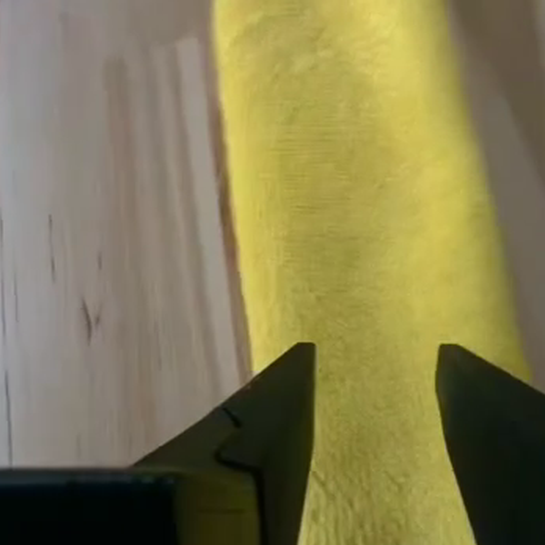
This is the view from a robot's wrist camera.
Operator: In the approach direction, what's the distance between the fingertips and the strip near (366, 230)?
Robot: Approximately 6cm
